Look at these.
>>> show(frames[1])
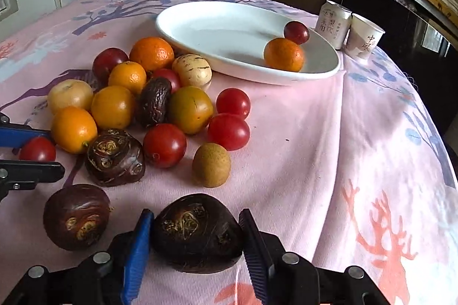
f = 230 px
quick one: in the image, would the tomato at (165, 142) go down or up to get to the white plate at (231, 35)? up
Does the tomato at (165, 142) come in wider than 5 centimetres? Nope
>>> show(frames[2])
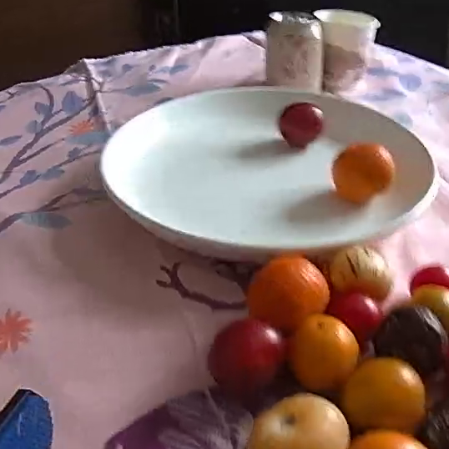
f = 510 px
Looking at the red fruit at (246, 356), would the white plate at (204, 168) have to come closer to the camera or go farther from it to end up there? closer
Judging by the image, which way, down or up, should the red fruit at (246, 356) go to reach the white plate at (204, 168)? up
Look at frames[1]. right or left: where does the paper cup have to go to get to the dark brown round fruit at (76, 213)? left
